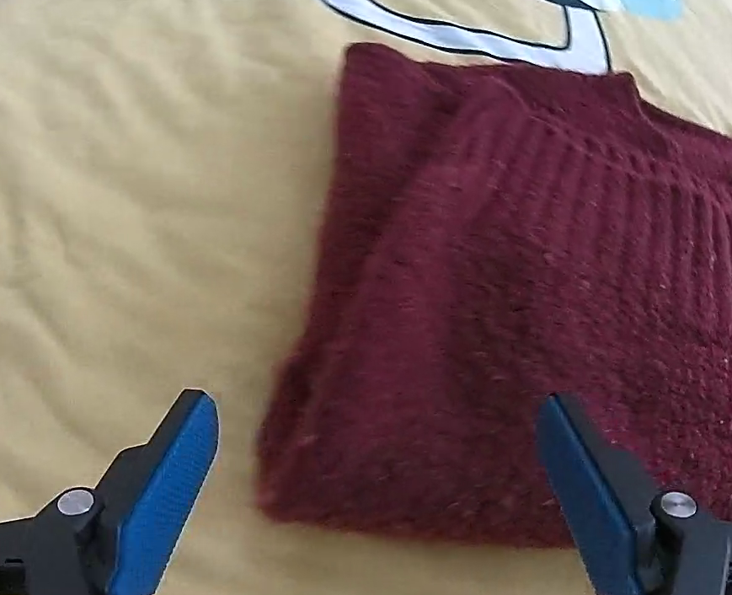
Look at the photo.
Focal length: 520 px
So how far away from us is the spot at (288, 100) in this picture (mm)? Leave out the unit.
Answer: 253
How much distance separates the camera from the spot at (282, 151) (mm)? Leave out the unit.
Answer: 237
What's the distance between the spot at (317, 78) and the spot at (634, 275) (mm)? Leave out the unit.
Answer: 190
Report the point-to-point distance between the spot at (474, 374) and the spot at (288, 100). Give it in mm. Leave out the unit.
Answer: 172
